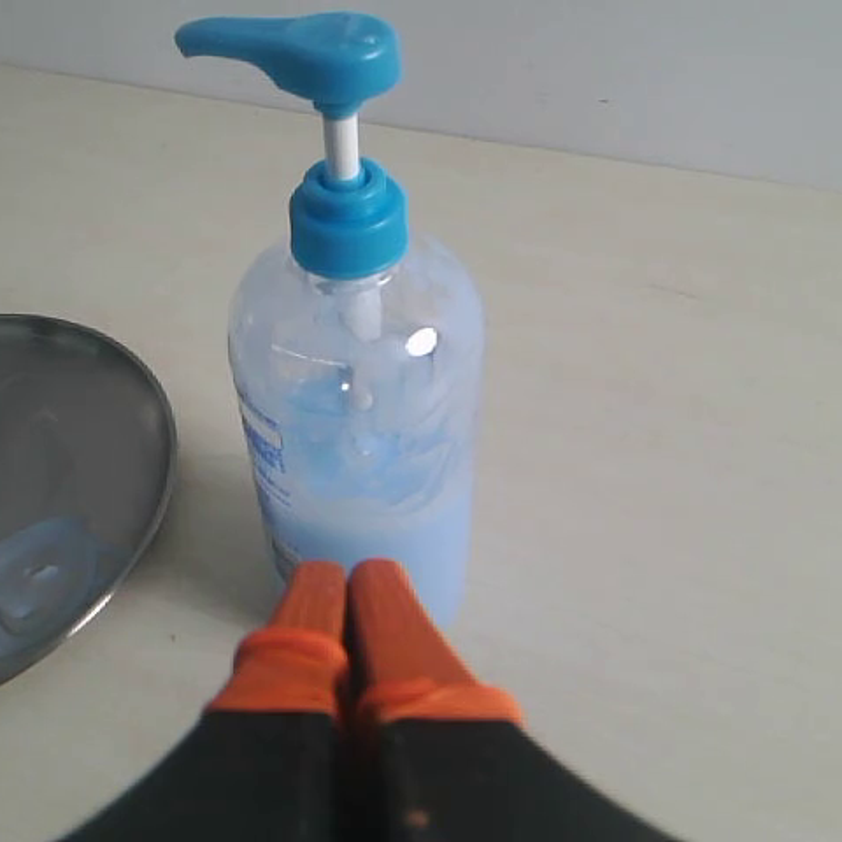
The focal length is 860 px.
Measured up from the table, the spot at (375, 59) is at 26.4 cm.
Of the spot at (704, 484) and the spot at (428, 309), the spot at (428, 309) is higher.
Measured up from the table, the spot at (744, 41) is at 9.7 cm.
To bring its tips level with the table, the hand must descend 25.4 cm.
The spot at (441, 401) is 15.9 cm above the table.
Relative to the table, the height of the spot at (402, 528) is 10.4 cm.
